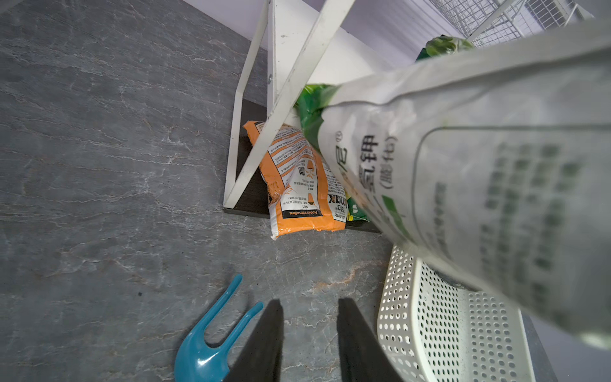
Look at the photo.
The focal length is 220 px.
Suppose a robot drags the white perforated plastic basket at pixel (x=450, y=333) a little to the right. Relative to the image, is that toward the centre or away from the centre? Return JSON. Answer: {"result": "away from the centre"}
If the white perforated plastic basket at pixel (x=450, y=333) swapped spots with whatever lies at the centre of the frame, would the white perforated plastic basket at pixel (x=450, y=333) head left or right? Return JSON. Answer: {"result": "left"}
